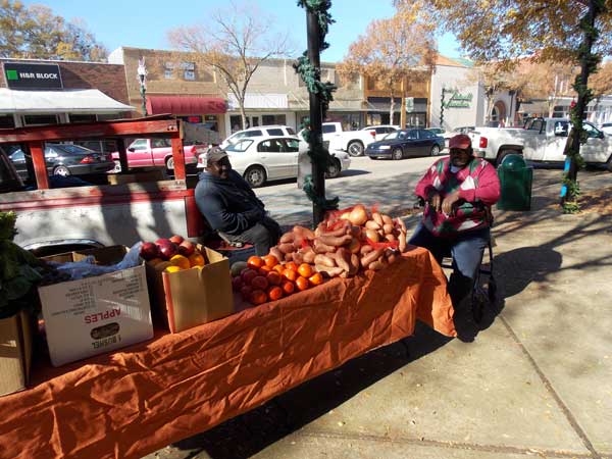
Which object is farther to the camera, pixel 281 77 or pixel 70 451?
pixel 281 77

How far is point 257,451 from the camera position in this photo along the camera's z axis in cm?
260

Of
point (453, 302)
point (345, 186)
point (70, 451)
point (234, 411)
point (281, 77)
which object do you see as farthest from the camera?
point (281, 77)

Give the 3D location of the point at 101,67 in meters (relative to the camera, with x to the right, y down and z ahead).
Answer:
(-12.90, -10.20, 27.11)

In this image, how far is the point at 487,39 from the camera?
31.1 ft

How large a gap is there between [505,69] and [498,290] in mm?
7761

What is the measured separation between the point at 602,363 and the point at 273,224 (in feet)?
10.4

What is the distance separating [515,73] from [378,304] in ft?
151

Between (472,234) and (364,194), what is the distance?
7.71 metres

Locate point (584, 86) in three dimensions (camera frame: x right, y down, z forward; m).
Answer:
(4.85, -2.49, 7.48)

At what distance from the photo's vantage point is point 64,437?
1872 millimetres

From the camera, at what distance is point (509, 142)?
1478cm

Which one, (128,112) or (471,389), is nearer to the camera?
(471,389)

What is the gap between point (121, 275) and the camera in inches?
79.0

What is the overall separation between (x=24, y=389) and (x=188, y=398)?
743 mm

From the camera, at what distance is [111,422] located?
6.55ft

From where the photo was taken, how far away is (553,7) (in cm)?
792

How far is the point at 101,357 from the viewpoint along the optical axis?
2008 mm

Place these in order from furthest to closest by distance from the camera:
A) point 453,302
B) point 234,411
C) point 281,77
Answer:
1. point 281,77
2. point 453,302
3. point 234,411

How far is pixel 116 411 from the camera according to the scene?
2.01m

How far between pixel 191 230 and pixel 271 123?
104 feet

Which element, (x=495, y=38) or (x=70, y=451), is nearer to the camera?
(x=70, y=451)

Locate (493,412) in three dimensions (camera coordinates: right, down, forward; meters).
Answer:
(1.24, 1.22, 2.86)
